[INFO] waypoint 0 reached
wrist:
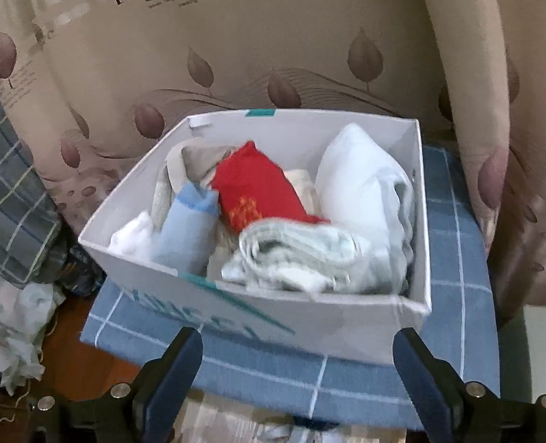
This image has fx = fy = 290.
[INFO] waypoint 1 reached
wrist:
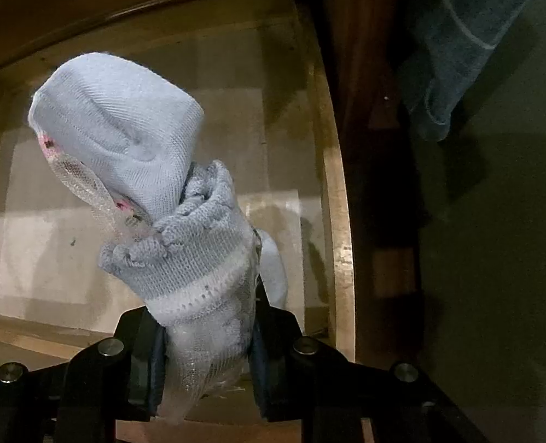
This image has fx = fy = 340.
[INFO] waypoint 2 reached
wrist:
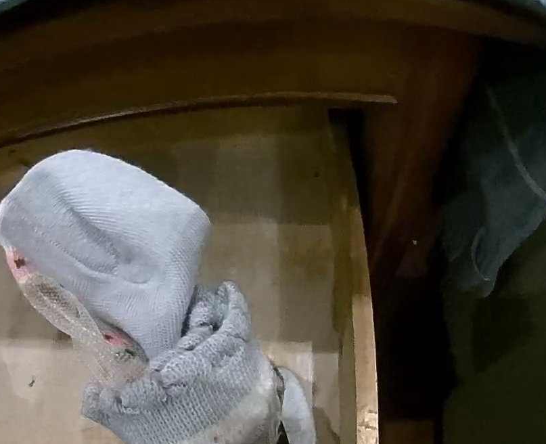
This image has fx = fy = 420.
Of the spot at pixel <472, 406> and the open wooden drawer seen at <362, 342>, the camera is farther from the spot at pixel <472, 406>.
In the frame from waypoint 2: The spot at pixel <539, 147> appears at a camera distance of 5 inches.
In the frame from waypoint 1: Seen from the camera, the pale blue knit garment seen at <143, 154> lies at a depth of 4 inches.
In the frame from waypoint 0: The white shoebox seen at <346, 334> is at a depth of 7 inches.
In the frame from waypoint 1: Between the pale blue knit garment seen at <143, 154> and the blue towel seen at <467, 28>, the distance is 5 inches.
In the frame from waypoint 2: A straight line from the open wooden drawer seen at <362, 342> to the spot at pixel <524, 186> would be 4 inches long.
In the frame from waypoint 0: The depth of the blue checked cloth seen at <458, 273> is 10 inches.
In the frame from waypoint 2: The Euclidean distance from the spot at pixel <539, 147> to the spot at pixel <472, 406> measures 10 inches.
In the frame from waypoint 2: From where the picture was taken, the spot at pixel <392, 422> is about 17 inches away.
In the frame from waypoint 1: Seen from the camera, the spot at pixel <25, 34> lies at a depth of 5 inches.
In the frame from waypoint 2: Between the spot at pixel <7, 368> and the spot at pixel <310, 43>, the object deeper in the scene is the spot at pixel <7, 368>.
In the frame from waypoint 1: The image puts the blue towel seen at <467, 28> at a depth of 4 inches.
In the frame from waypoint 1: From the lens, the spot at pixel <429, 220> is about 13 inches away.
